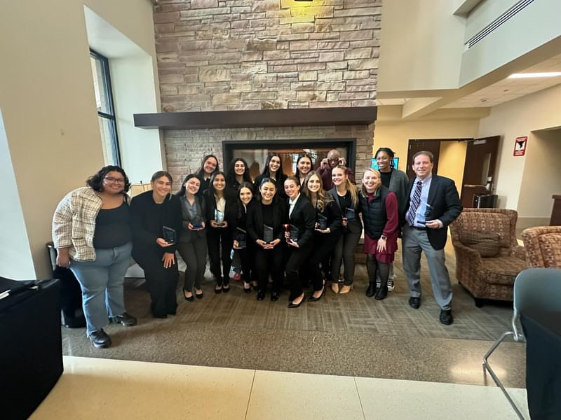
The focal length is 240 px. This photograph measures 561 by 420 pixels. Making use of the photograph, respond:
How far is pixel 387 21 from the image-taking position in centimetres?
416

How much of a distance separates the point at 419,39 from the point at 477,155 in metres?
4.25

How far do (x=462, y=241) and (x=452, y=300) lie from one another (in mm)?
685

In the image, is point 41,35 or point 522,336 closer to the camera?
point 522,336

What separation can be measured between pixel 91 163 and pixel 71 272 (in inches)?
48.2

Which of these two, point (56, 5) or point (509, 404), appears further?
point (56, 5)

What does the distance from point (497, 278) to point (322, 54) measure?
3.57 m

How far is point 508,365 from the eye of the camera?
178 cm

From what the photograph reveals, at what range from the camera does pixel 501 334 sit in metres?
2.08

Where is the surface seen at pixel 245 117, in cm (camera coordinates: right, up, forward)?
(-51, 135, 350)

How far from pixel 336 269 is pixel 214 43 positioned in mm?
3735

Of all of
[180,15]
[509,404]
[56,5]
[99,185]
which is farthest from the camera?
[180,15]

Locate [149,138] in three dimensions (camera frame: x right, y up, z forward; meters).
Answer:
(-2.10, 1.14, 3.87)

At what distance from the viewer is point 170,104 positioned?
389 centimetres

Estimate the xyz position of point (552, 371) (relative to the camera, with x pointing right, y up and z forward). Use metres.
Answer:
(1.27, -0.75, 1.12)

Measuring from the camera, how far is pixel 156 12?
12.0 feet

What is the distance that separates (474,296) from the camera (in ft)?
8.23

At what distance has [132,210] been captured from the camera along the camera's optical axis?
2.15 meters

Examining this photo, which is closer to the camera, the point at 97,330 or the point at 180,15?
the point at 97,330

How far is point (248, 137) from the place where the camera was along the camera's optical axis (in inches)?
152

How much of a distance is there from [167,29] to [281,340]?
4.57 m

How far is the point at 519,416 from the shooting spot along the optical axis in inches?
54.3

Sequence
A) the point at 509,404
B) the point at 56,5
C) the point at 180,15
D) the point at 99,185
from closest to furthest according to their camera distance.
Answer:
the point at 509,404
the point at 99,185
the point at 56,5
the point at 180,15
